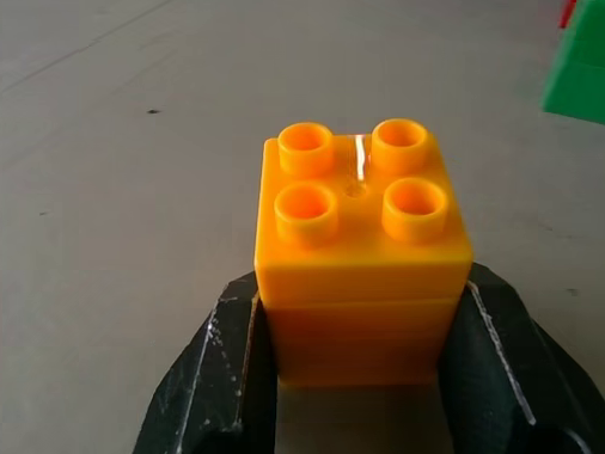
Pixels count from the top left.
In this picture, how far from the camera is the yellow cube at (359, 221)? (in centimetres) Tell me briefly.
Seen from the camera, the yellow cube at (359, 221) lies at a depth of 7.5 centimetres.

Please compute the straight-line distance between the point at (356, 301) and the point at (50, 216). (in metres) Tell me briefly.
The distance from the point at (356, 301) to the point at (50, 216) is 0.100 metres.

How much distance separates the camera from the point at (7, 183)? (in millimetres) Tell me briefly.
The point at (7, 183) lies at roughly 145 millimetres from the camera.

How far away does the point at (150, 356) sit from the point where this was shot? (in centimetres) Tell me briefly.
In this image, the depth of the point at (150, 356) is roughly 9.7 centimetres.

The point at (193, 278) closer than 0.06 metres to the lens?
no

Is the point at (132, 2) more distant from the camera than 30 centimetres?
no

